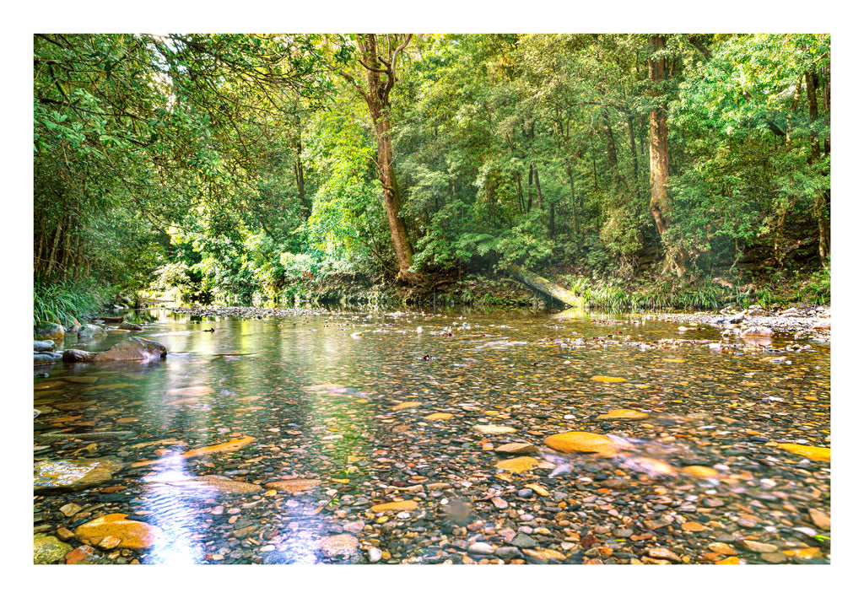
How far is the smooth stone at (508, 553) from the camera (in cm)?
141.8
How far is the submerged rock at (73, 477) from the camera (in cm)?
204.3
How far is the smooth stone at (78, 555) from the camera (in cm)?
145.1
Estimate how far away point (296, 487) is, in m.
1.902
